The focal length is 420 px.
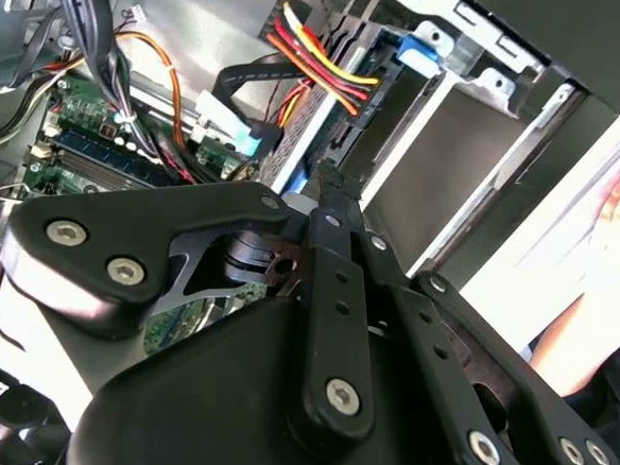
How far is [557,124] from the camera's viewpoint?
0.581 ft

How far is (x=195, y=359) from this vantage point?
66mm

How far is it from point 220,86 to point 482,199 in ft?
0.418

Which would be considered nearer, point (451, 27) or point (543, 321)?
point (451, 27)

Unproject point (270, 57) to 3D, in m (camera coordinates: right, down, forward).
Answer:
(-0.025, -0.111, 0.265)

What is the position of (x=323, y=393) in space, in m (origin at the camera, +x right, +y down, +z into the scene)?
(0.002, 0.024, 0.063)

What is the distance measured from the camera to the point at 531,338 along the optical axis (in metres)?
0.492

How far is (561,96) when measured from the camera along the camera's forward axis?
0.175 metres

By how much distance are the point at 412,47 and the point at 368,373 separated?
13.9 cm

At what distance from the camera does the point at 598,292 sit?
0.452 meters

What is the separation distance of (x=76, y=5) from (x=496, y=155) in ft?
0.717

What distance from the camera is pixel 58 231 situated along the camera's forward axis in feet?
0.231

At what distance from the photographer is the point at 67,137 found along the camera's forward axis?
29.4cm

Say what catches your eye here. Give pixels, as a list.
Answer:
- black data cable (267, 136)

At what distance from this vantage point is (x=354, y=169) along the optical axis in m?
0.199

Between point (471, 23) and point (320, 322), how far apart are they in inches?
5.37

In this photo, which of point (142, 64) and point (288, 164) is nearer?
point (288, 164)
